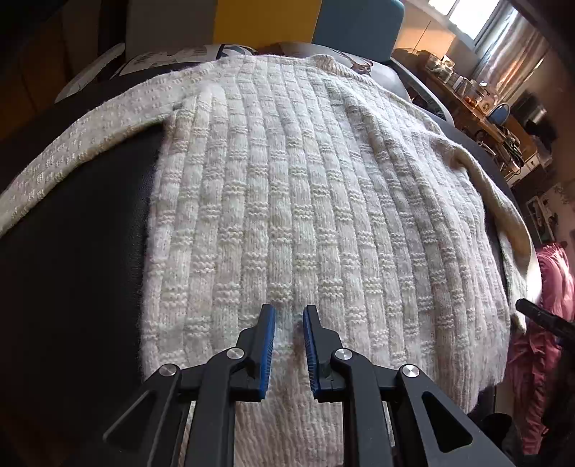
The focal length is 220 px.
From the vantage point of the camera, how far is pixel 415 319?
17.1 centimetres

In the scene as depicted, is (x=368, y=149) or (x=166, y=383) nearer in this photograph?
(x=166, y=383)

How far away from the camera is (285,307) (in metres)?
0.157

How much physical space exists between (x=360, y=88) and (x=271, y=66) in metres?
0.157

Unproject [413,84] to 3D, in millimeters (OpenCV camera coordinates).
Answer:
(504, -669, 583)

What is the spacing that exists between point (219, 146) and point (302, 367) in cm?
20.9

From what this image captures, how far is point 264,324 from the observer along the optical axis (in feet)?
0.352

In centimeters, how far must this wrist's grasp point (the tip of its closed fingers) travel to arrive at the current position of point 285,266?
4.5

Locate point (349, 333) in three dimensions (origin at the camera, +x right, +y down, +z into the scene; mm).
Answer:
(47, 61, 157)

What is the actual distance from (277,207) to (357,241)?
76 millimetres

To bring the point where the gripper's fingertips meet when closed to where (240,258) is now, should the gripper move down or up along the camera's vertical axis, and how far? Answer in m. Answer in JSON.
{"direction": "up", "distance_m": 0.030}

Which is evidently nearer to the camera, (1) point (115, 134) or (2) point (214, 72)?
(1) point (115, 134)

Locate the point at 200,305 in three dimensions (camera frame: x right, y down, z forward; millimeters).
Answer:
(-60, 37, 144)

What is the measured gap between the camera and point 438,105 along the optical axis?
1.679ft

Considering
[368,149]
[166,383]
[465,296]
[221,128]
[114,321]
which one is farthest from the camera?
[368,149]

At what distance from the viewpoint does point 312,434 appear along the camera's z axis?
0.400ft

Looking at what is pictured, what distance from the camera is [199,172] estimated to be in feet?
0.595

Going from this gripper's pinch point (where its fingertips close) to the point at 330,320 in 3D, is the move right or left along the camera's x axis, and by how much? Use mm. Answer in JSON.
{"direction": "right", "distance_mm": 33}

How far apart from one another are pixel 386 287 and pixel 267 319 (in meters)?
0.115

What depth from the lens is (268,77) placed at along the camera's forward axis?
26.2 cm

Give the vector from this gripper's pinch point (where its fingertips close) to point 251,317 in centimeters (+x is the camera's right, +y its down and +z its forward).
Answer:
(-2.5, 1.0, 1.9)

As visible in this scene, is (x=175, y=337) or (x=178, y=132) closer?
(x=175, y=337)

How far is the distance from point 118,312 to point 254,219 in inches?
5.12

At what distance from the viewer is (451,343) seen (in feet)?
0.508

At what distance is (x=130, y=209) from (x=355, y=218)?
201 millimetres

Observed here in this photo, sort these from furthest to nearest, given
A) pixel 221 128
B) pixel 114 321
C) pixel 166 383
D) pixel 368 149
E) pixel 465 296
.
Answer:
pixel 368 149
pixel 221 128
pixel 465 296
pixel 114 321
pixel 166 383

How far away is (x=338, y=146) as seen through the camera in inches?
9.10
